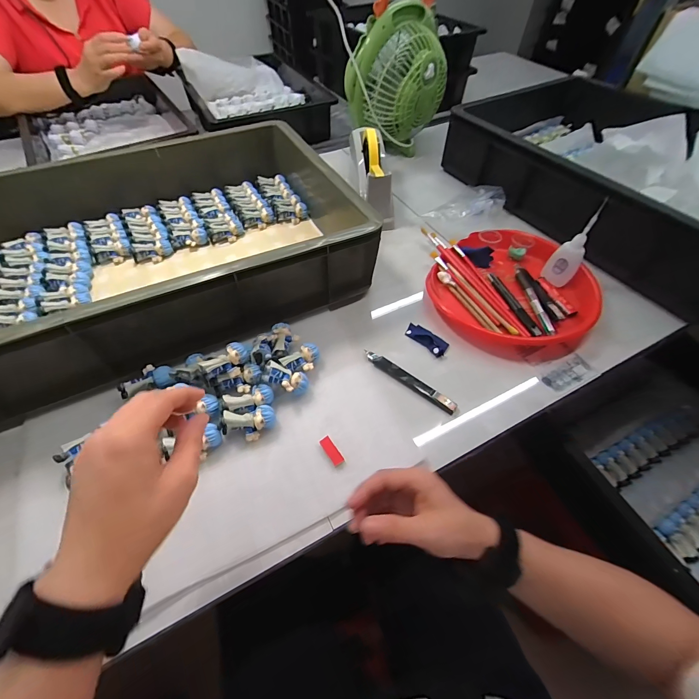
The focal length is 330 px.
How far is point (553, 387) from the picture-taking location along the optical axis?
0.440 m

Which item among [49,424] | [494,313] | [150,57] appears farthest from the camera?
[150,57]

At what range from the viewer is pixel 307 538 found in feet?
1.100

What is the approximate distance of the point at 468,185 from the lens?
729 millimetres

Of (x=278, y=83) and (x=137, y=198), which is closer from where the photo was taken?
(x=137, y=198)

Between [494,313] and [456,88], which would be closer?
[494,313]

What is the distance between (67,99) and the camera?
765 mm

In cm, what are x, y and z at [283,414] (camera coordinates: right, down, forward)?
(-8.1, 8.0, 41.1)

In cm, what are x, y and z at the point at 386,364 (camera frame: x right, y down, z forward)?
(4.9, 2.1, 45.0)

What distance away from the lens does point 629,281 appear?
553 mm

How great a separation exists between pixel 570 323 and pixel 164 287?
551 mm

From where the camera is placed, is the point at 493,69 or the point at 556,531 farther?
the point at 493,69

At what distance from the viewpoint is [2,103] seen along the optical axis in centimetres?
71.6

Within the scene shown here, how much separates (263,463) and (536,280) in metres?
0.494

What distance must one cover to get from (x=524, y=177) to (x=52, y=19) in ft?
3.760

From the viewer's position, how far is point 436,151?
772mm

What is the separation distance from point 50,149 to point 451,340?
95.2 centimetres

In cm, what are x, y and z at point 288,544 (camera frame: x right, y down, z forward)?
(-6.0, 19.3, 33.1)

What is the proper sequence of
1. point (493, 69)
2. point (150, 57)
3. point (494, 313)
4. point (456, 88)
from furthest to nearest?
point (493, 69) > point (456, 88) > point (150, 57) > point (494, 313)

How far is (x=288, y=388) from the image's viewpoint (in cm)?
39.7

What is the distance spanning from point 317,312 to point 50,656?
425 mm

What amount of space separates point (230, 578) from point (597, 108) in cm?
112.5

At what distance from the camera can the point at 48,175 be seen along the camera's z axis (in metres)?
0.582
